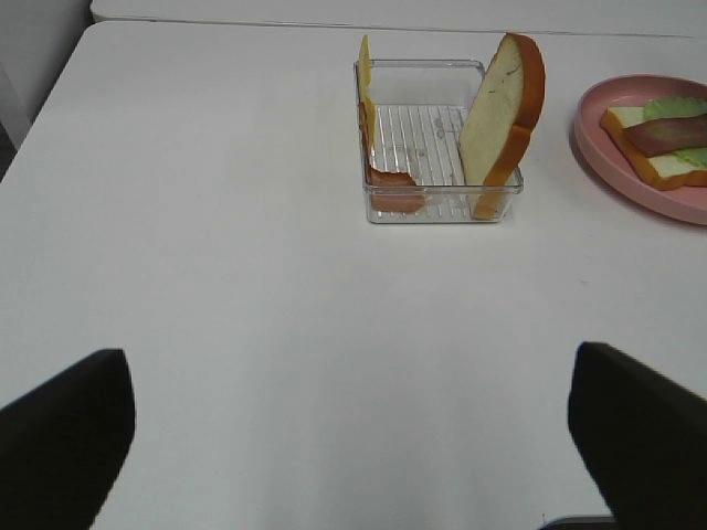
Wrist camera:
### Point [679, 469] and point [484, 228]: which of them is farther from the lens?
Point [484, 228].

### How far is point [484, 228] from point [613, 475]?
Approx. 15.2 inches.

### How much distance lies between point [679, 469] and point [572, 343], point to point?
Approx. 13.5 inches.

### Tell me the distance from the viewpoint to point [572, 343].
Approx. 16.1 inches.

### What's the length of the vector from point [225, 41] to point [319, 468]?
Approx. 20.1 inches.

